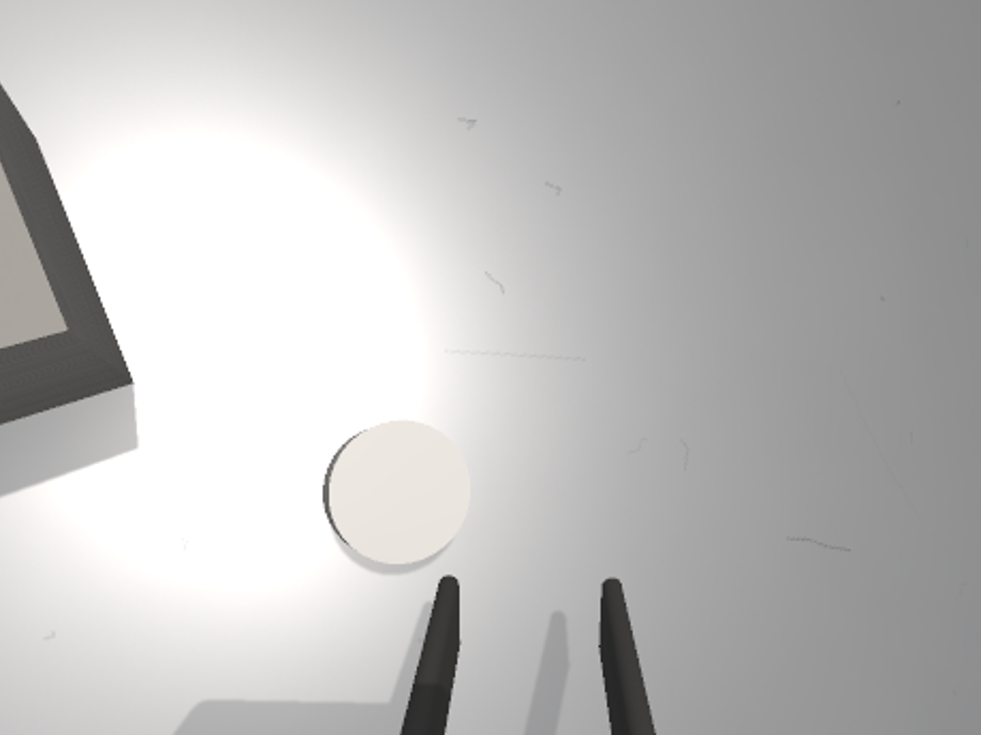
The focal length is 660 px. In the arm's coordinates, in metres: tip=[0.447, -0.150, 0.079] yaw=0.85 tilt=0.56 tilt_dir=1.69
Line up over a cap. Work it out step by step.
Cap: pixel (396, 492)
Where the gripper would land: (473, 585)
Offset right in the image ~ -0.025 m
Offset up in the image ~ 0.025 m
Image right, in the arm's axes = (cos(yaw), sin(yaw)) = (cos(0.85), sin(0.85)) = (0.660, 0.751)
Image up, in the arm's axes = (-sin(yaw), cos(yaw)) = (-0.751, 0.660)
Move = offset right * image right + offset up * image up = -0.025 * (0.660, 0.751) + 0.025 * (-0.751, 0.660) = (-0.035, -0.002) m
Target = tip + move = (0.447, -0.150) + (-0.035, -0.002) = (0.412, -0.152) m
Length of the move = sqrt((-0.035)**2 + (-0.002)**2) = 0.035 m
Lined up before the move (within 0.02 m)? 0.035 >= 0.02, so no
